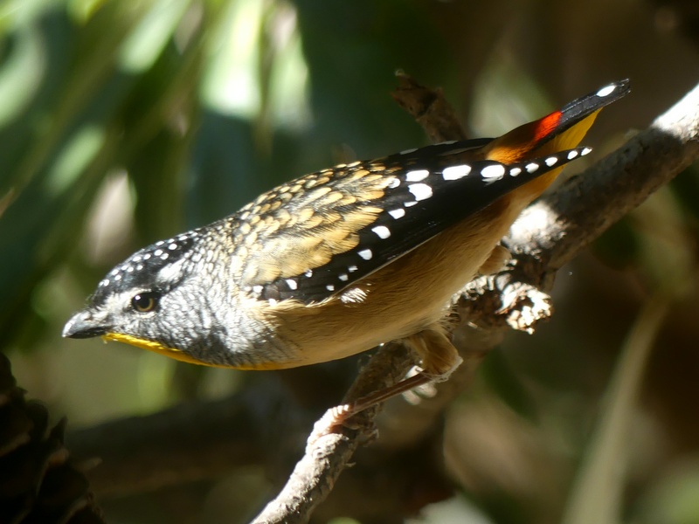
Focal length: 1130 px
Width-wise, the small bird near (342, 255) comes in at 3.4 centimeters.
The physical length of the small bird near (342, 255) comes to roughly 9.0 centimeters.
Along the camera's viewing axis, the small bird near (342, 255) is 16.2 centimeters out.
